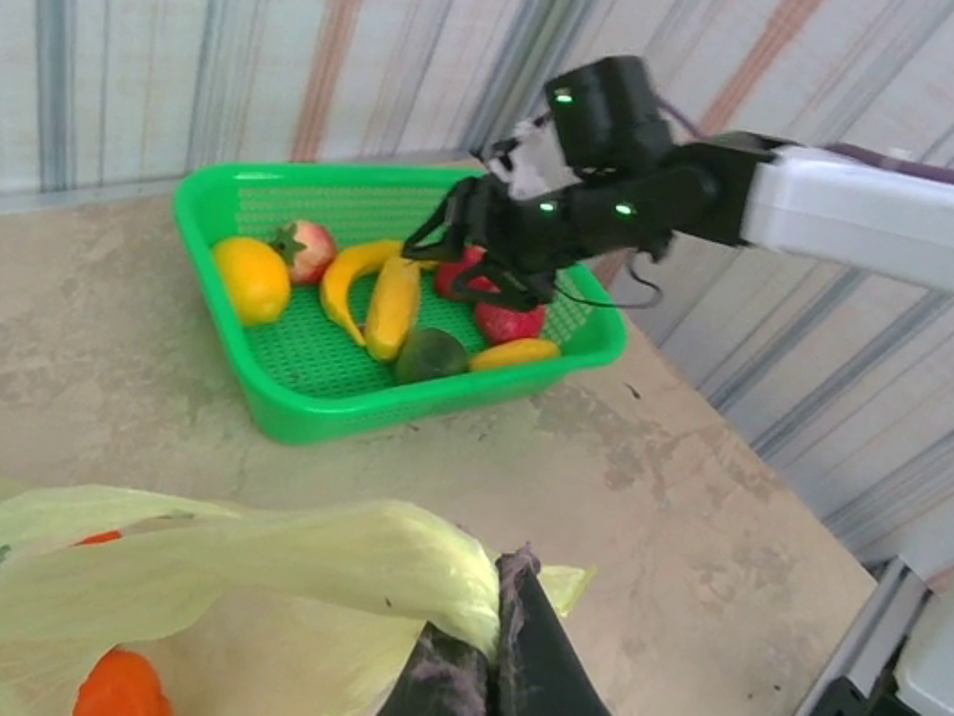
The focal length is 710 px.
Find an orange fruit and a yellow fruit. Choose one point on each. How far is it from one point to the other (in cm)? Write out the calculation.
Orange fruit: pixel (121, 713), depth ≈ 34.5 cm
Yellow fruit: pixel (255, 273), depth ≈ 57.9 cm
Gap across the image ≈ 24.1 cm
Depth gap = 57.9 - 34.5 = 23.4 cm
Distance = sqrt(gap across the image^2 + depth gap^2) = sqrt(24.1^2 + 23.4^2) = 33.6 cm
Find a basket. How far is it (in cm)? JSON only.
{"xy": [351, 196], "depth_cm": 67.0}
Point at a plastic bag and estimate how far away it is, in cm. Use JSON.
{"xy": [223, 630], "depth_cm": 41.9}
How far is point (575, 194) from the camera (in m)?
0.497
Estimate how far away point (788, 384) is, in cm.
80.7
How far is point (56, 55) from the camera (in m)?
0.567
